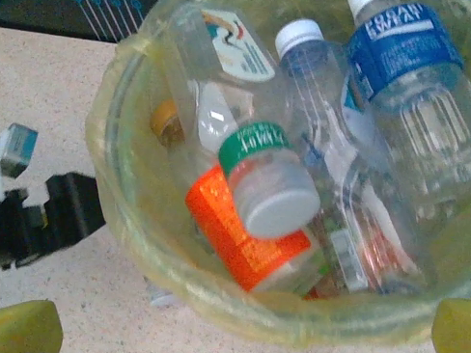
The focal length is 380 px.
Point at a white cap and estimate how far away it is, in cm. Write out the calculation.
Pixel: (301, 30)
Edges: (275, 45), (318, 25)
Apparent size = √((318 - 275)² + (45 - 25)²) = 47 px
Real size ≈ 3.1 cm
Depth = focal length × real size / apparent size = 380 × 3.1 / 47 = 25.1 cm
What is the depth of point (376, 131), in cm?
23.9
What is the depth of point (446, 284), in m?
0.17
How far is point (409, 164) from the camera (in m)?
0.23
